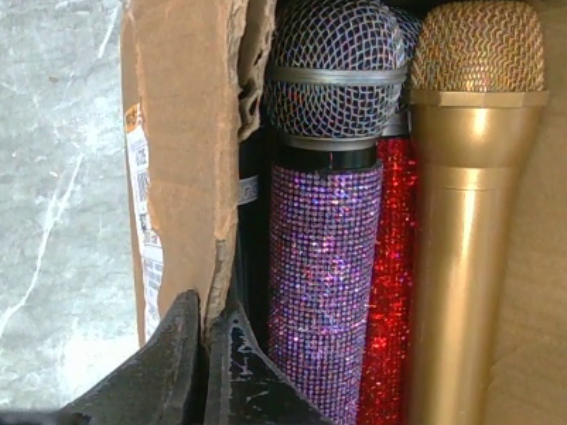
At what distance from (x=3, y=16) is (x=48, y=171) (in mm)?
78

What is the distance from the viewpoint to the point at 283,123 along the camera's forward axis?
20.7 centimetres

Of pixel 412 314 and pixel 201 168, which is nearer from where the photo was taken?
pixel 201 168

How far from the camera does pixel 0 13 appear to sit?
0.955 ft

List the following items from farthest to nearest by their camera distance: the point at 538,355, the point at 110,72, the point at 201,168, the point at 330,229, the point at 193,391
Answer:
the point at 110,72, the point at 538,355, the point at 330,229, the point at 201,168, the point at 193,391

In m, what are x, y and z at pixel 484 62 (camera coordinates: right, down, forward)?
(0.065, -0.049, 0.207)

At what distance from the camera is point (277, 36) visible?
7.75 inches

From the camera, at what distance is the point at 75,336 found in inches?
12.31

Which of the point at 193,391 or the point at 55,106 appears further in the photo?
the point at 55,106

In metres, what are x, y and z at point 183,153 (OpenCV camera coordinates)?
(-0.024, -0.014, 0.145)

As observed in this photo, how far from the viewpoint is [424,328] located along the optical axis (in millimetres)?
241

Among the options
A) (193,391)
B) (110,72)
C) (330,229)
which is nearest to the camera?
(193,391)

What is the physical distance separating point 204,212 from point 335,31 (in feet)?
0.301

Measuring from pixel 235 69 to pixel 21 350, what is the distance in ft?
0.824

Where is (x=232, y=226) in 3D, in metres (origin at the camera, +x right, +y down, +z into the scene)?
(-0.011, 0.003, 0.127)

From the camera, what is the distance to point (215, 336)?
0.364 feet

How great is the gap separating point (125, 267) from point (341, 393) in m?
0.133

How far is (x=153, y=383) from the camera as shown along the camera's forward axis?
0.087 metres

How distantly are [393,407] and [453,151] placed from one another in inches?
4.49

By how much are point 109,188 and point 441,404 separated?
7.28 inches

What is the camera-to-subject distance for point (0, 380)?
313mm

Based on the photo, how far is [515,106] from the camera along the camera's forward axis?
208mm

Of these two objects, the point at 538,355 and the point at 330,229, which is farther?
the point at 538,355
